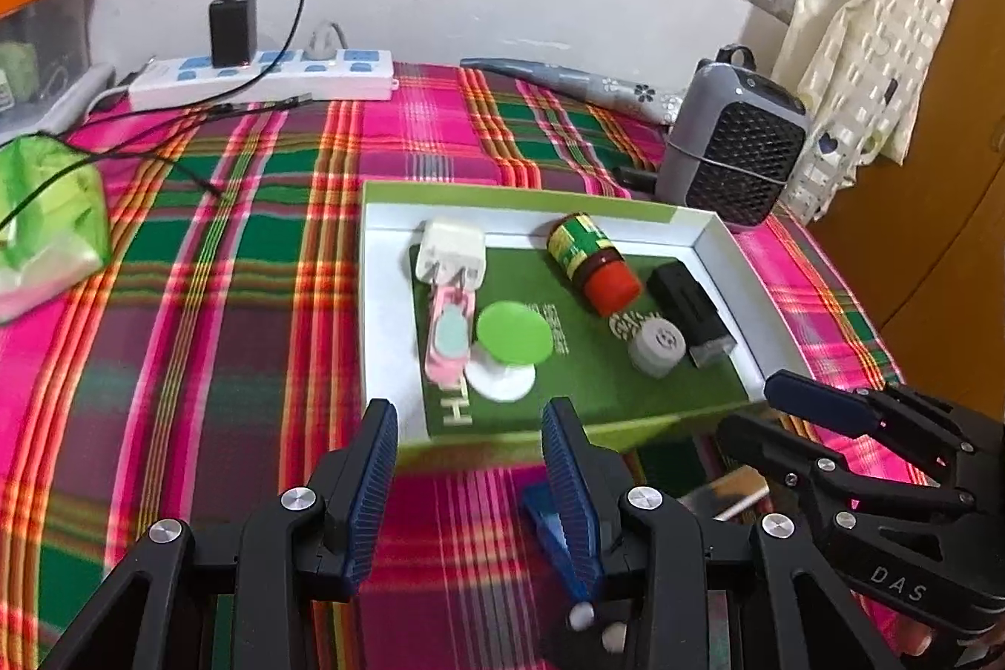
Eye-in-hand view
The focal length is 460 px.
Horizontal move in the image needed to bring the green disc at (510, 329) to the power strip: left.
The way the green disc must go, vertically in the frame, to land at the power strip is up.
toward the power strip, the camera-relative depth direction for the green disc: farther
